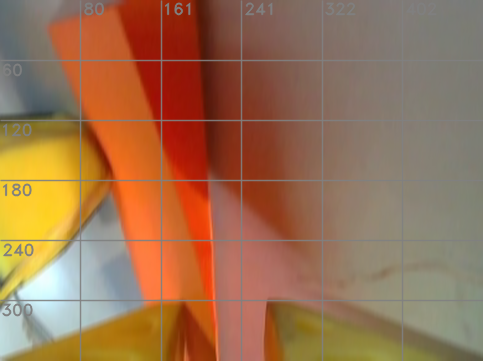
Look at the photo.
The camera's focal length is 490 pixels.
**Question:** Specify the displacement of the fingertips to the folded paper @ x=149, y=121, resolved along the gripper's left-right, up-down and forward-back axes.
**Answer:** Left: 1.5 cm / up: 3.6 cm / forward: 1.7 cm

